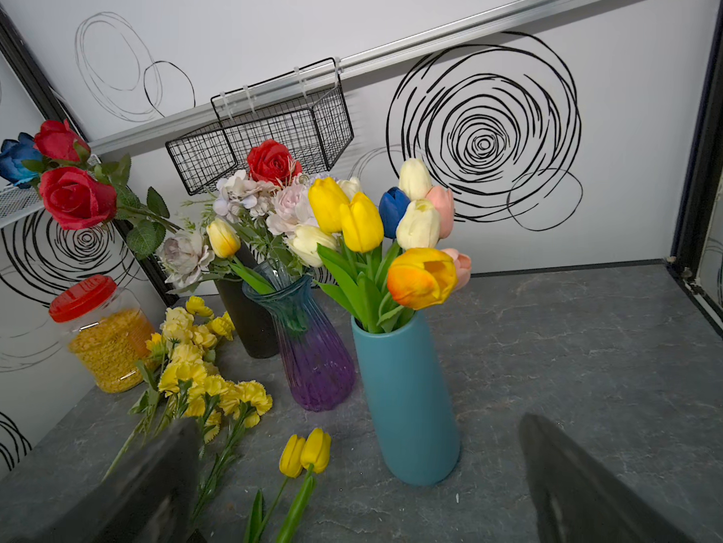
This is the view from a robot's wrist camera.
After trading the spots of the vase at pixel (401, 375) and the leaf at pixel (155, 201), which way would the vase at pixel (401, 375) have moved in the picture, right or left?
left
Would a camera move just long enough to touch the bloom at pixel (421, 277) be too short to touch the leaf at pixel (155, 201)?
yes
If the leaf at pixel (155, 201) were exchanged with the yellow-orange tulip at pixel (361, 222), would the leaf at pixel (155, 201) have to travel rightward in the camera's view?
yes
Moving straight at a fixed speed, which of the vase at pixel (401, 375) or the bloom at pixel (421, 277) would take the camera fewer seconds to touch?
the bloom
